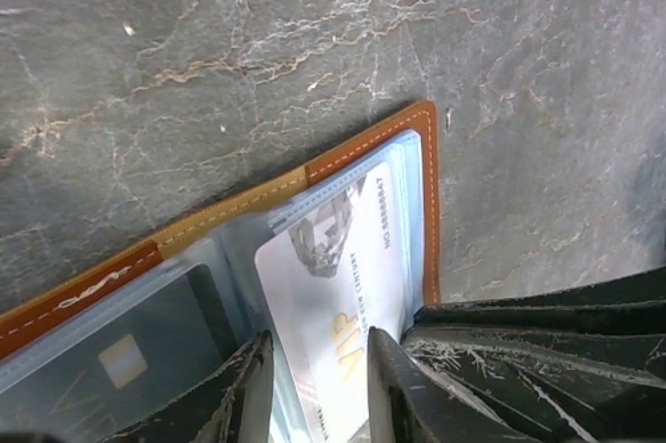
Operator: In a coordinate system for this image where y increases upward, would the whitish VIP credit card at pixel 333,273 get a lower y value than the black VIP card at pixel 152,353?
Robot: no
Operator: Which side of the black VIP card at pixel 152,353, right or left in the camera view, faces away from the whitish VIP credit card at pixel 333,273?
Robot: left
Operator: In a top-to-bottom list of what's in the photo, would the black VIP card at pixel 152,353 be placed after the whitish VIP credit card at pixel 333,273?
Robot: yes
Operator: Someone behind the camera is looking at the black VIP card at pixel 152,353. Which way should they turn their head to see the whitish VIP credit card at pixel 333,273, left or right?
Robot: right
